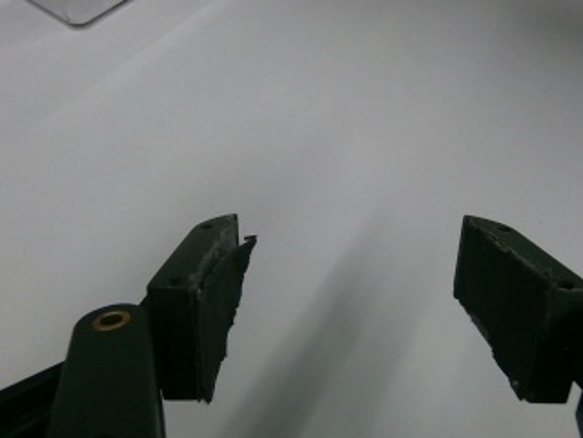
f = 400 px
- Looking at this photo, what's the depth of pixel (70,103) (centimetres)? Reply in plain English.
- The depth is 20.9 cm.
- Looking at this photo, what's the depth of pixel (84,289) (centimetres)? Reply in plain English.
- The depth is 16.3 cm.
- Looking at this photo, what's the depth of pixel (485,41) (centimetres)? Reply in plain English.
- The depth is 24.8 cm.
